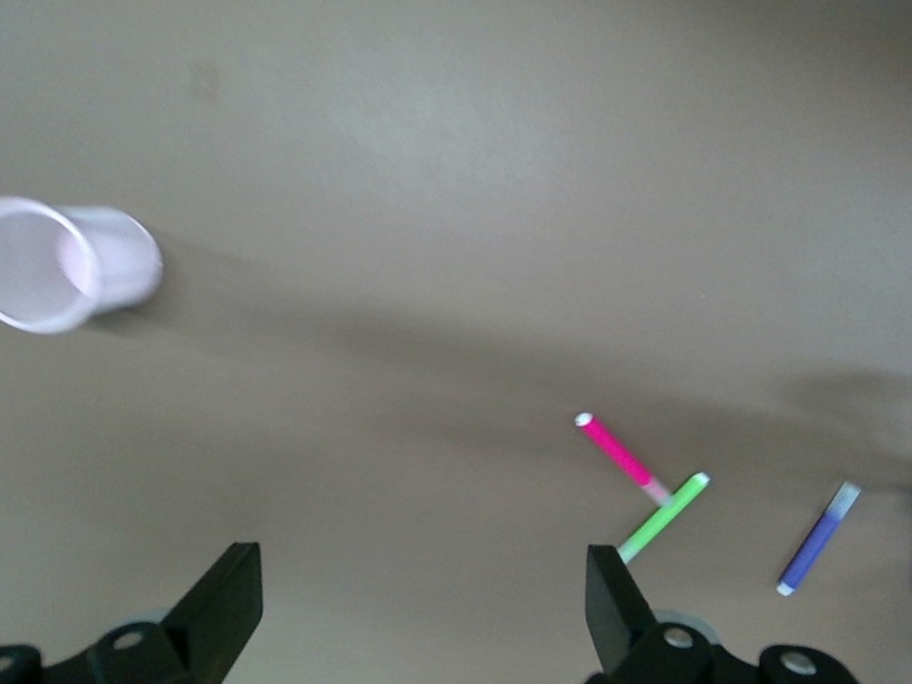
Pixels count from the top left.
The side offset from the fingertips to the pink marker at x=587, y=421 works out to 13.0 cm right.
For the fingertips to be even with the pink marker, the arm must advance 35.8 cm.
